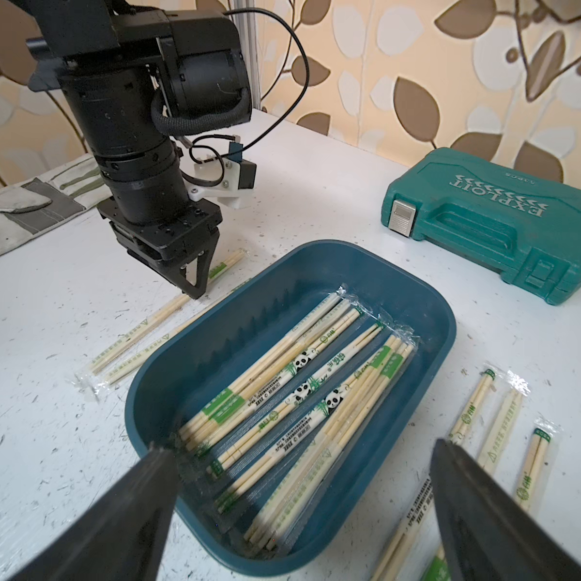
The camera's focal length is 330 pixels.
fingertips—the green tool case @ [525, 224] distance in inches? The distance separating the green tool case @ [525, 224] from the fingertips is 16.6 in.
What's the spacing between the jaw tips and the smooth plastic tray @ [199, 361] in inches? From the fingertips, the distance to the smooth plastic tray @ [199, 361] comes to 8.0 in.
